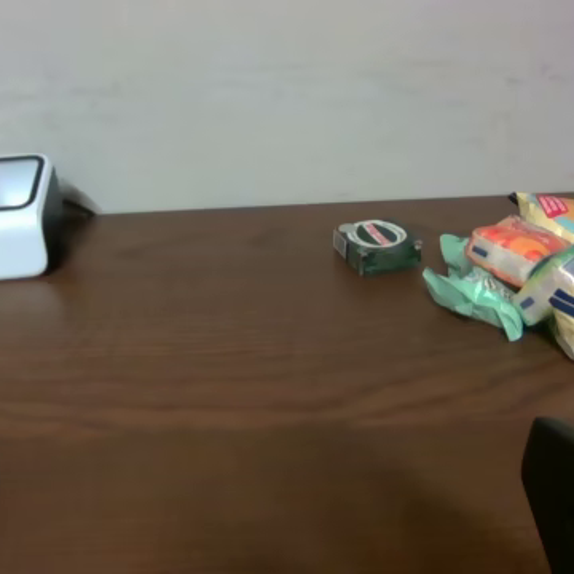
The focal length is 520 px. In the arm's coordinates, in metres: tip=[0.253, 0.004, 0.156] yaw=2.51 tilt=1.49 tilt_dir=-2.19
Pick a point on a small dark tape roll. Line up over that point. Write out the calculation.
Small dark tape roll: at (378, 244)
Where the gripper would land: below the image
Offset right in the image ≈ 0.107 m
Offset up in the image ≈ 0.371 m
Image right, in the arm's axes = (cos(yaw), sin(yaw)) = (cos(2.51), sin(2.51)) = (-0.807, 0.590)
Image up, in the arm's axes = (-sin(yaw), cos(yaw)) = (-0.590, -0.807)
Move = offset right × image right + offset up × image up = 0.107 × (-0.807, 0.590) + 0.371 × (-0.590, -0.807) = (-0.305, -0.236) m
New position = tip + move = (0.253, 0.004) + (-0.305, -0.236) = (-0.052, -0.232) m
Length of the move = √((-0.305)² + (-0.236)²) = 0.386 m
Lined up before the move (within 0.02 m)? 0.386 ≥ 0.02, so no
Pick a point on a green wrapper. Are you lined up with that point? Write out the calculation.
Green wrapper: at (471, 298)
Where the gripper would land: below the image
Offset right in the image ≈ 0.161 m
Offset up in the image ≈ 0.284 m
Image right, in the arm's axes = (cos(yaw), sin(yaw)) = (cos(2.51), sin(2.51)) = (-0.807, 0.590)
Image up, in the arm's axes = (-sin(yaw), cos(yaw)) = (-0.590, -0.807)
Move = offset right × image right + offset up × image up = 0.161 × (-0.807, 0.590) + 0.284 × (-0.590, -0.807) = (-0.297, -0.134) m
New position = tip + move = (0.253, 0.004) + (-0.297, -0.134) = (-0.044, -0.130) m
Length of the move = √((-0.297)² + (-0.134)²) = 0.326 m
Lined up (within 0.02 m)? 0.326 ≥ 0.02, so no
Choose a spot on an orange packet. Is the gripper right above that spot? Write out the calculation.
Orange packet: at (515, 247)
Where the gripper would land: below the image
Offset right in the image ≈ 0.196 m
Offset up in the image ≈ 0.297 m
Image right, in the arm's axes = (cos(yaw), sin(yaw)) = (cos(2.51), sin(2.51)) = (-0.807, 0.590)
Image up, in the arm's axes = (-sin(yaw), cos(yaw)) = (-0.590, -0.807)
Move = offset right × image right + offset up × image up = 0.196 × (-0.807, 0.590) + 0.297 × (-0.590, -0.807) = (-0.333, -0.124) m
New position = tip + move = (0.253, 0.004) + (-0.333, -0.124) = (-0.080, -0.120) m
Length of the move = √((-0.333)² + (-0.124)²) = 0.355 m
Lined up (within 0.02 m)? 0.355 ≥ 0.02, so no
